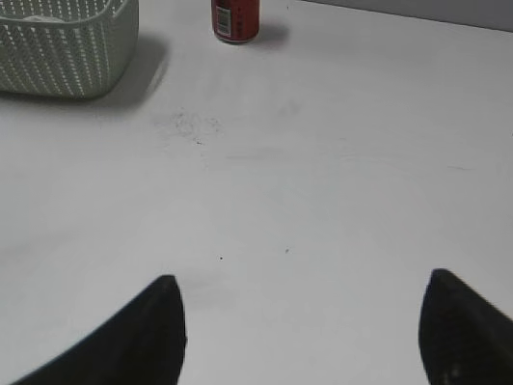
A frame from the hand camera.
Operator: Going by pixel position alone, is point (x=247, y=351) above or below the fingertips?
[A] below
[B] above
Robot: A
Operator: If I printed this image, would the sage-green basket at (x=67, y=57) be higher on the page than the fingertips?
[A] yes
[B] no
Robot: A
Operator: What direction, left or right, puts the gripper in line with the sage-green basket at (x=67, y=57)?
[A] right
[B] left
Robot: B
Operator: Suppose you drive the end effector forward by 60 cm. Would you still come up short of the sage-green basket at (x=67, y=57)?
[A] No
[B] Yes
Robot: A
